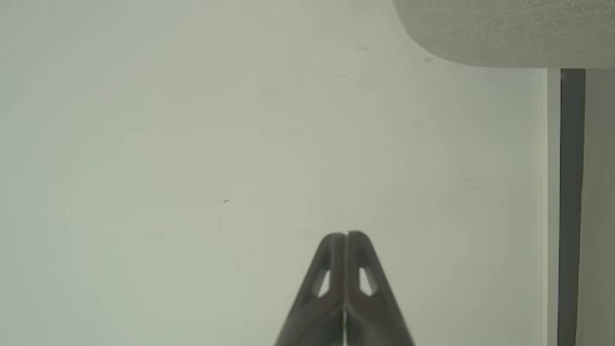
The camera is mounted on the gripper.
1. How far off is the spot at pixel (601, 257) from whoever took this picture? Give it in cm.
~54.6 cm
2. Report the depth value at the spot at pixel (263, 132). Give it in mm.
~598 mm
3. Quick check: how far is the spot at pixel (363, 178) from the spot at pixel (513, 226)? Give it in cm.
~27.8 cm
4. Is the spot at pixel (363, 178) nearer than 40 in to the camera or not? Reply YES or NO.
YES
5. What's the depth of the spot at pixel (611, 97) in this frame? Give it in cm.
~52.2 cm
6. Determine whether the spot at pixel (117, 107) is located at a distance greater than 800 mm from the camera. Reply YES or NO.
NO
